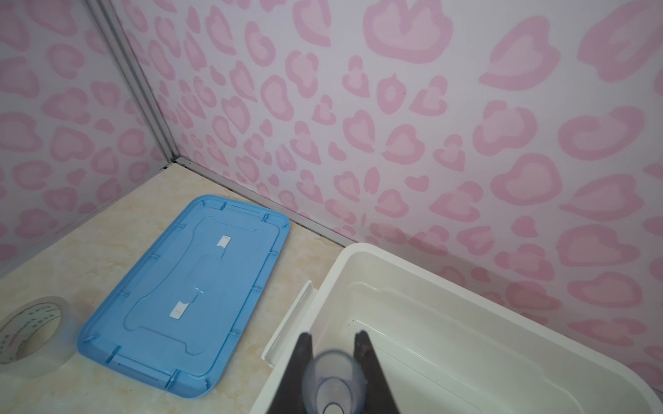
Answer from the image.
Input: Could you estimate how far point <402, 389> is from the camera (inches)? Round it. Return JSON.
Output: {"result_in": 14}
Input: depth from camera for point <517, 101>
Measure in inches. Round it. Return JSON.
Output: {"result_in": 11}
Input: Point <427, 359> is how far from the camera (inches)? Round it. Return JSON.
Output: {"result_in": 15}
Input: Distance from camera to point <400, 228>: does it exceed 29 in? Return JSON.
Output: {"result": false}
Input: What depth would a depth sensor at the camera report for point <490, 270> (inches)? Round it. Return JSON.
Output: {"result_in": 16}
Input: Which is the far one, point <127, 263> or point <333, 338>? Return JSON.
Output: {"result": "point <127, 263>"}
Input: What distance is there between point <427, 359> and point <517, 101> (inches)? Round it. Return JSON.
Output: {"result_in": 14}
